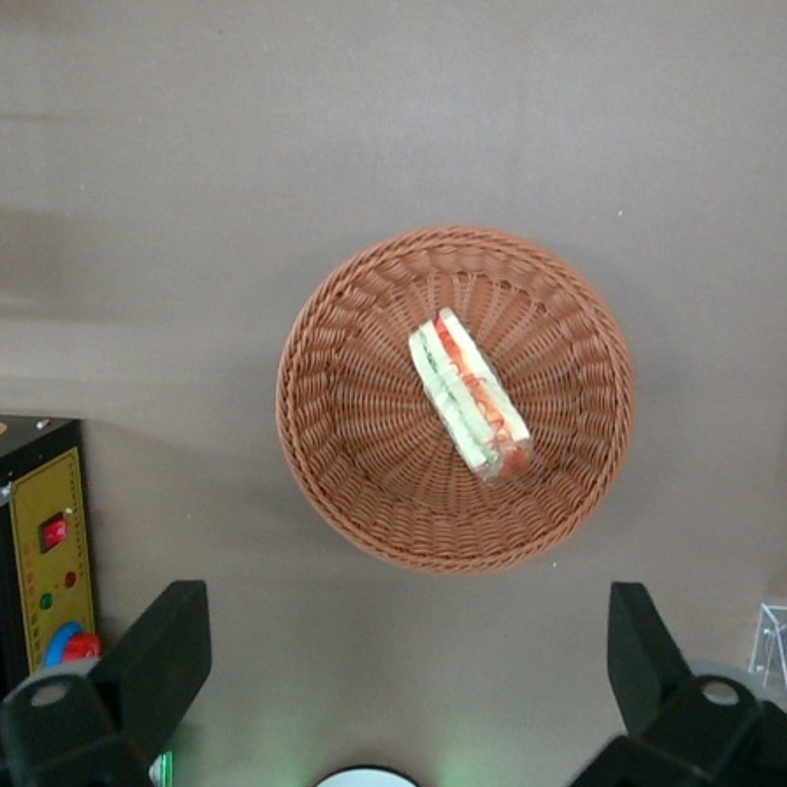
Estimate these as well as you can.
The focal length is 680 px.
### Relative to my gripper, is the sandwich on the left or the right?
Right.

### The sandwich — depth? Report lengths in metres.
0.504 m.

